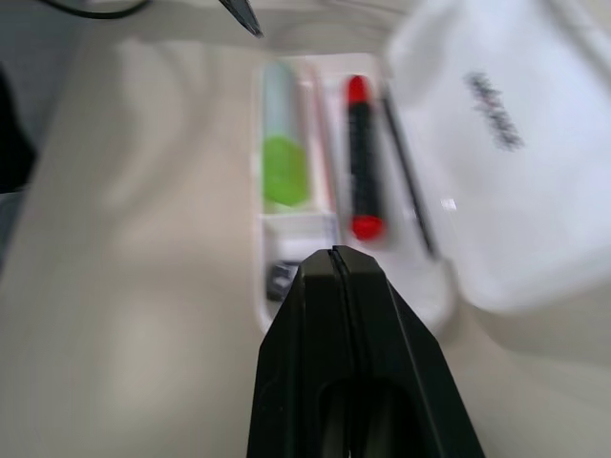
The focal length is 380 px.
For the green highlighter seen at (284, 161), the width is 0.8 in.
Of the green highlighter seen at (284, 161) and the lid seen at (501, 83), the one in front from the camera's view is the lid.
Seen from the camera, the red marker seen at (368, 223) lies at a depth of 7.0 in.
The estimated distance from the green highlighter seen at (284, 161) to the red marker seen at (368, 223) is 2.1 in.
